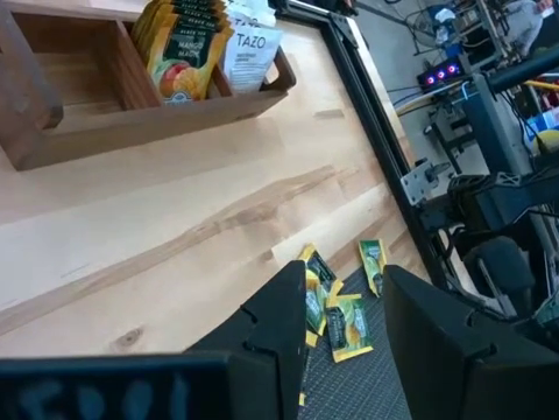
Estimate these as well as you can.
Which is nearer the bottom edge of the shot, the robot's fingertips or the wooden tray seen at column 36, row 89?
the robot's fingertips
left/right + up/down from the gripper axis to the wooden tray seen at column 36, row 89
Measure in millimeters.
150 mm to the left / 50 mm up
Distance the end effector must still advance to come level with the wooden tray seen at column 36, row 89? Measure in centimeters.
10.0 cm
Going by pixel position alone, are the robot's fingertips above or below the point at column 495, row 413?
above
